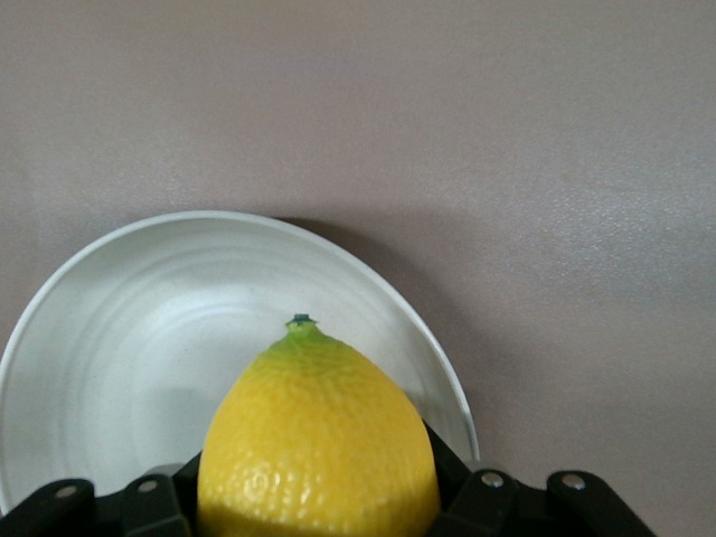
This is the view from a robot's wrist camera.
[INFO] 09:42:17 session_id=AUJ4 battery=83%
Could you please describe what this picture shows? A yellow lemon with a greenish stem end is held between black gripper fingers above a round white plate on a plain greyish-beige surface.
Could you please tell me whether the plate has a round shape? Yes, the plate is round.
Where along the depth axis is point (x=188, y=403), counting from the camera? I'd estimate 19.7 cm.
Need depth of the lemon @ (x=317, y=441) from the camera. That's 10.4 cm.
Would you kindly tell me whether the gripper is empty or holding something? The gripper is holding a lemon between its black fingers.
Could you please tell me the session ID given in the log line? The session ID is AUJ4.
What's the distance between the lemon @ (x=317, y=441) and point (x=283, y=374)? Looks like 2.2 cm.
